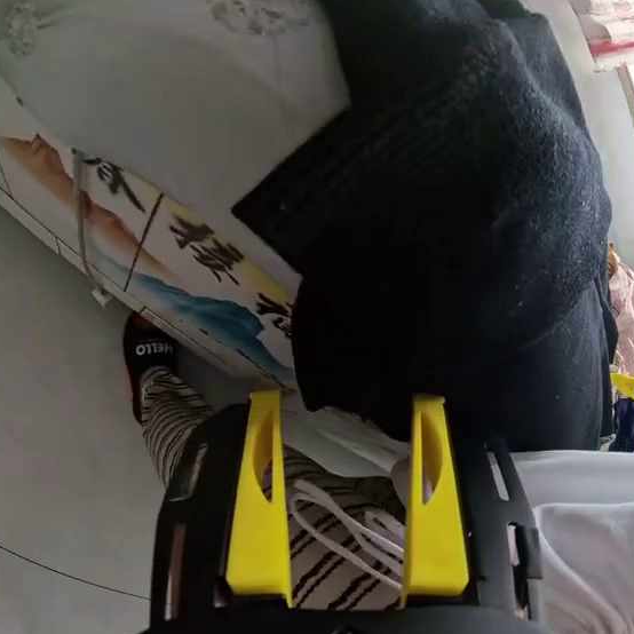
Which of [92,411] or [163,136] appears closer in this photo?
[163,136]

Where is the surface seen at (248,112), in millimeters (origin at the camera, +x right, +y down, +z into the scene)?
(-21, -61, 87)

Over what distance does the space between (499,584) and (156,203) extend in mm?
201

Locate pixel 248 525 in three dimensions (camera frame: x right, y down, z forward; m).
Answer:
(-0.018, 0.048, 0.064)

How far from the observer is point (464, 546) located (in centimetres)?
5.5

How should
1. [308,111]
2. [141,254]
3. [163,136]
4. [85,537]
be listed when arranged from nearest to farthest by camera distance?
[308,111]
[163,136]
[141,254]
[85,537]

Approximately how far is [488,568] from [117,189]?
0.744 feet

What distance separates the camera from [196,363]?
25.46 inches

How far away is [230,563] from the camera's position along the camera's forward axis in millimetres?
55

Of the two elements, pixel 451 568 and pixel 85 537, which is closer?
pixel 451 568

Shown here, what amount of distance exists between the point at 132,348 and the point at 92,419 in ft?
0.633

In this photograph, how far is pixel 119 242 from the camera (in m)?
0.231

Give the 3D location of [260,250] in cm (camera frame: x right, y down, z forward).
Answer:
(-2.6, -3.1, 14.8)

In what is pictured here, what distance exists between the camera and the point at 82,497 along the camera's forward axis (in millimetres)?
523

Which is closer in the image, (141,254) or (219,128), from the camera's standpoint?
(219,128)

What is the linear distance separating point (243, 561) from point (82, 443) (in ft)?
2.386

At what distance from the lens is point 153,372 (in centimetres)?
56.8

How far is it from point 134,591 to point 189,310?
749 mm

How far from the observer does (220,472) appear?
3.15 inches

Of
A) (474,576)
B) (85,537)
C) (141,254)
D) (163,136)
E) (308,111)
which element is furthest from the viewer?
(85,537)

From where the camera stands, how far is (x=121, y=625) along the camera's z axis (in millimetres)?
463

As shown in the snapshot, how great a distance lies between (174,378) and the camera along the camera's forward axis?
55.1cm

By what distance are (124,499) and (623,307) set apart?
1.289 m
